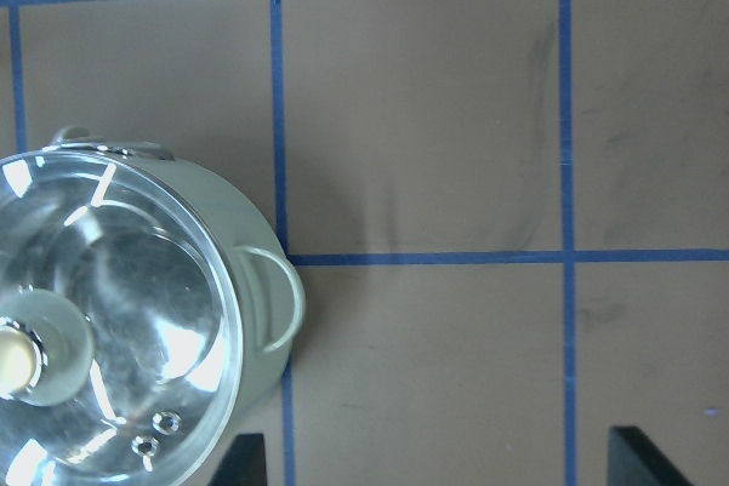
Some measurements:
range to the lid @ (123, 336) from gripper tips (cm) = 38.8
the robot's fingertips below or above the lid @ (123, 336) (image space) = below
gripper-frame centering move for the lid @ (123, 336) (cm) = left: 23.6; down: 5.5
